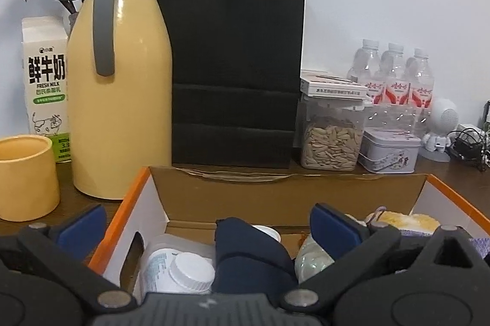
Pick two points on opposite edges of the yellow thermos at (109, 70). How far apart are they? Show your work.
Real size ≈ 13.1 cm
Edges: (66, 71), (172, 69)
Size in the image = sqrt((172 - 66)^2 + (71 - 69)^2) = 106 px
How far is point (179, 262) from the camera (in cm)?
19.1
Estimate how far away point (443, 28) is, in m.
0.552
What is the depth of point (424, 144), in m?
0.590
